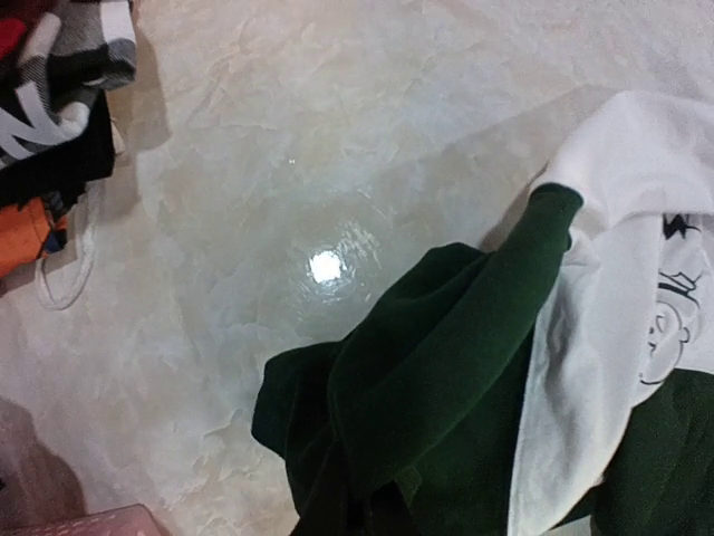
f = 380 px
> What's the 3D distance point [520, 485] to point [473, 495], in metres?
Estimated: 0.026 metres.
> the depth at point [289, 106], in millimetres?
Around 220 millimetres.
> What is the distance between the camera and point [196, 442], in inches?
Approximately 7.3 inches.
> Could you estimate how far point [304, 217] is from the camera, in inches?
That's 8.2 inches.
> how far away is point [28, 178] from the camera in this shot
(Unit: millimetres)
Close to 149 millimetres.
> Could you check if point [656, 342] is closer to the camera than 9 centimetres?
No
